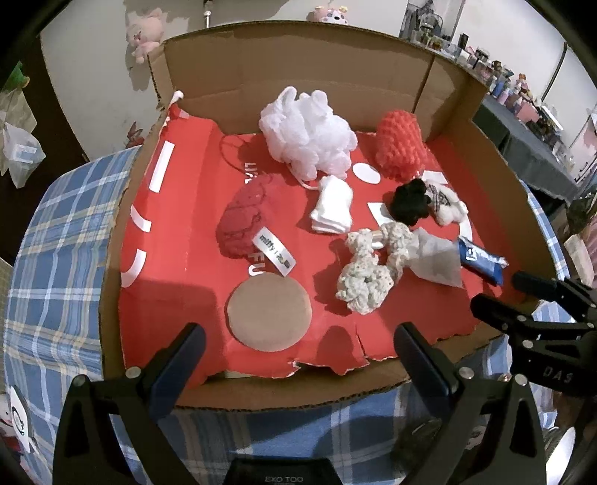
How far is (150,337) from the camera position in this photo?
0.369 feet

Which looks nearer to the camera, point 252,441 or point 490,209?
point 252,441

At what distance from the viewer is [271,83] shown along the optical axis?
0.18m

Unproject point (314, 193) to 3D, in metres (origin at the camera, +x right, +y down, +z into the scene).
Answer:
(0.014, -0.060, 0.203)

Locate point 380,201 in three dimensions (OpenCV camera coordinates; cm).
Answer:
(7.9, -5.6, 20.7)

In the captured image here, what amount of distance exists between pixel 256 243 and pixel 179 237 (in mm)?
60

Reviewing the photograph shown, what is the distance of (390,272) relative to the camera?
0.506 feet

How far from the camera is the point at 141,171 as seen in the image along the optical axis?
0.13 meters

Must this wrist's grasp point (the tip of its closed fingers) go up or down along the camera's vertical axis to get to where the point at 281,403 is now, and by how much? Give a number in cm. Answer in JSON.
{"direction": "down", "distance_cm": 3.8}

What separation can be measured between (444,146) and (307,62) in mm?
220

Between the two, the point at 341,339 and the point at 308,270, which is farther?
the point at 308,270

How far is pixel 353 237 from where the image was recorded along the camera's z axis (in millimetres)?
159

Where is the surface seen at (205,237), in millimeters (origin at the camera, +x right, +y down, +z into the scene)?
(-73, -17, 168)

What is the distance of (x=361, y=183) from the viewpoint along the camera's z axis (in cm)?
21.4

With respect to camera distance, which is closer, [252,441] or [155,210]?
[252,441]

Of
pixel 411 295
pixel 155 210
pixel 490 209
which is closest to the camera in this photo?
pixel 155 210

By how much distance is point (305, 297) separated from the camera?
0.15 metres

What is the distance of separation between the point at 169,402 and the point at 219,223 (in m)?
0.15

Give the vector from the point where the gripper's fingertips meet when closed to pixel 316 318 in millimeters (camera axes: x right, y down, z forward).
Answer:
(13, 6, 23)

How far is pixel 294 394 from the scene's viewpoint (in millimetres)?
108

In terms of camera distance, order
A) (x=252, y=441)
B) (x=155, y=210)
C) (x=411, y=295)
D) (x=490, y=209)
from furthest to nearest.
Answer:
(x=490, y=209) > (x=411, y=295) > (x=155, y=210) > (x=252, y=441)

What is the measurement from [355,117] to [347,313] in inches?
8.92

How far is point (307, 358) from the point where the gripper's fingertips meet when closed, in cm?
3.0

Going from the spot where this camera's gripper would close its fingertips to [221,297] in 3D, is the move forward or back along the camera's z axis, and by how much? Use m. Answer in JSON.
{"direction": "forward", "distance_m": 0.025}

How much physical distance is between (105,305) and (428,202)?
26.0 cm

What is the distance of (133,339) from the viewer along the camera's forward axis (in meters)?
0.10

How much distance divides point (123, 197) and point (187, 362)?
109mm
